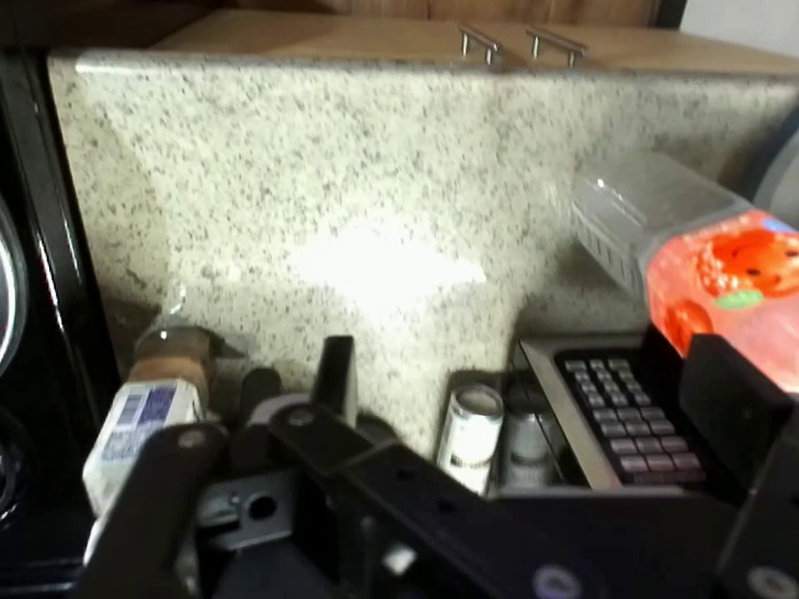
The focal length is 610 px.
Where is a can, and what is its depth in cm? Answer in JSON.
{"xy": [470, 425], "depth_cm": 57.8}
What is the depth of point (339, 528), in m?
0.098
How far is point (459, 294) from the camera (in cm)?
55.0
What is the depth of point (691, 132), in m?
0.497
